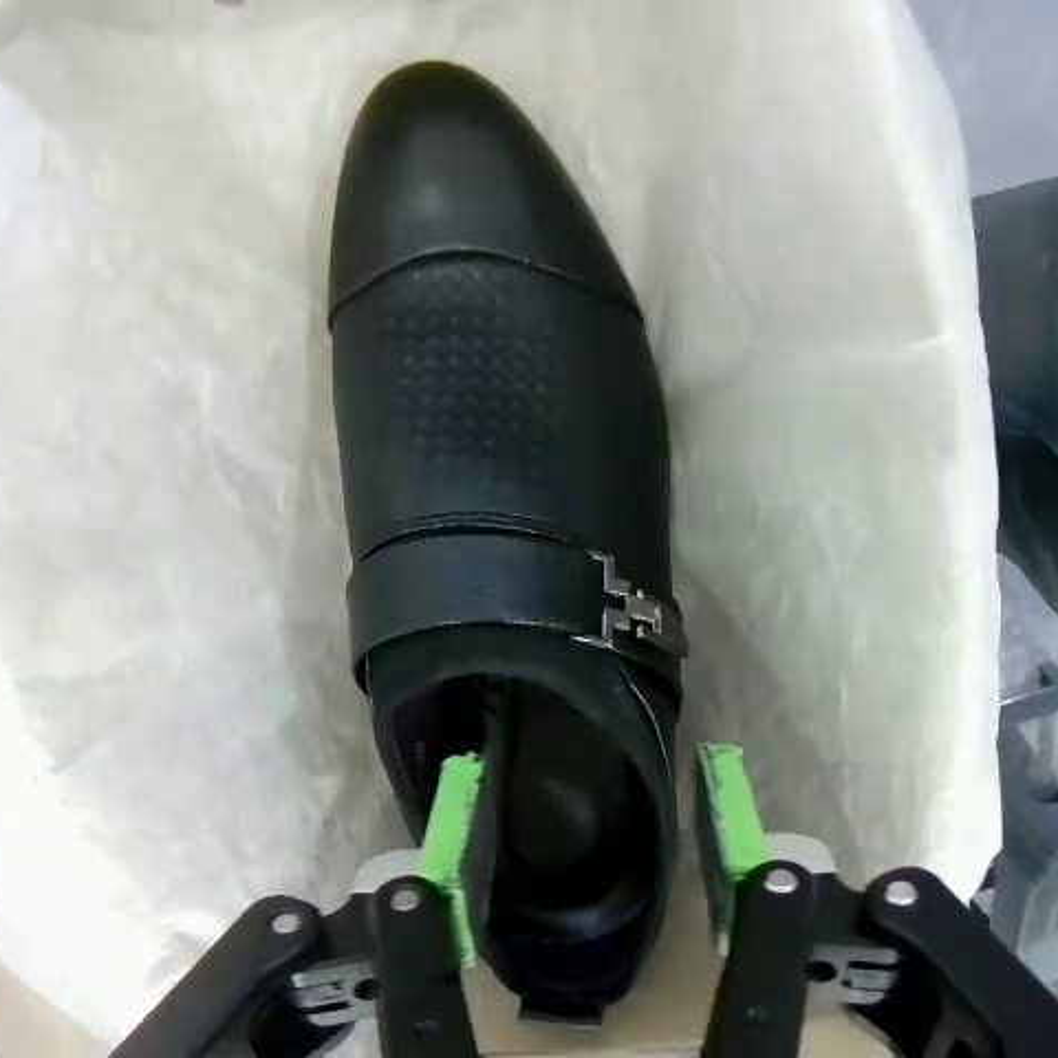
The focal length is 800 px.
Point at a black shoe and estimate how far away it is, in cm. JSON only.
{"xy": [499, 397], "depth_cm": 18.8}
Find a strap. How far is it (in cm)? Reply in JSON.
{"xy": [490, 578], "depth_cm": 16.5}
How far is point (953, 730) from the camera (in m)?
0.145
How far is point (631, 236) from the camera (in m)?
0.234
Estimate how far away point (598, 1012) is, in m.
0.195
